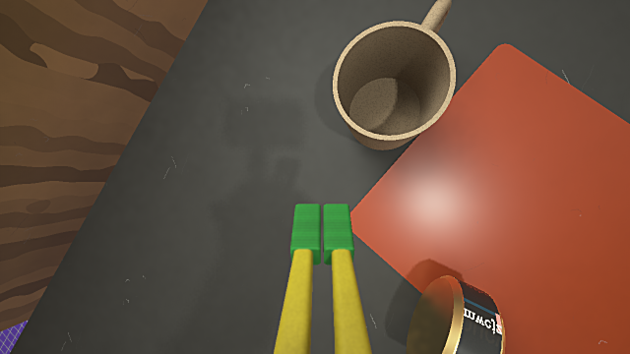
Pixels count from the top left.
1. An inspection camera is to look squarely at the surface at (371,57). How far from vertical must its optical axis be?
Roughly 89 degrees.
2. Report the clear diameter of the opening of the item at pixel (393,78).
Roughly 70mm.
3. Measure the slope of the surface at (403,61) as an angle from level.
Roughly 89 degrees.
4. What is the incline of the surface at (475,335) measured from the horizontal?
Roughly 32 degrees.
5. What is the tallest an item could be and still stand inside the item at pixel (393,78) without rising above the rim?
Roughly 87mm.
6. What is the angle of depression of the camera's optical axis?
Roughly 78 degrees.
